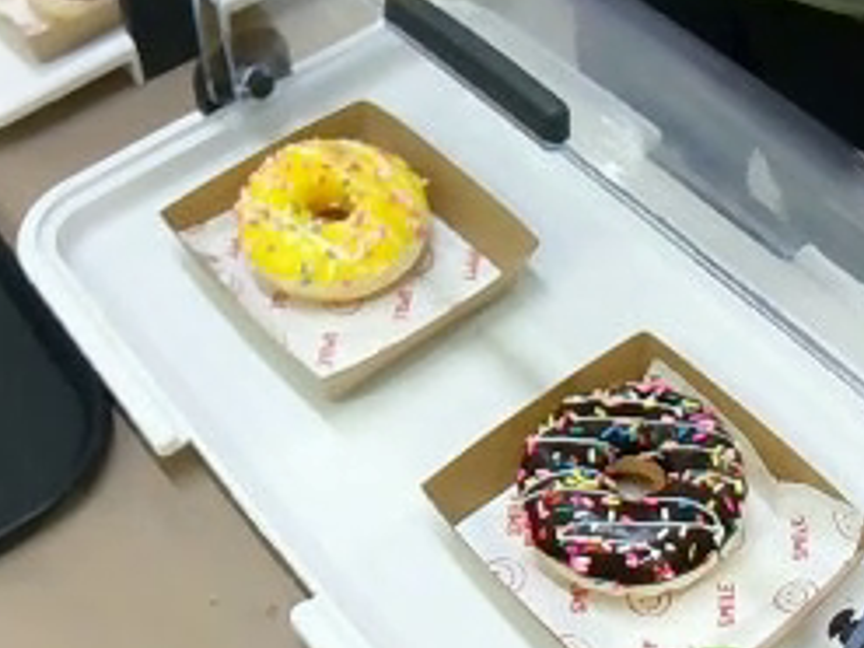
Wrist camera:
Confirm or deny: the crumb-topped donut located at column 634, row 478 is wider than 0.05 m. Answer yes or no.
yes
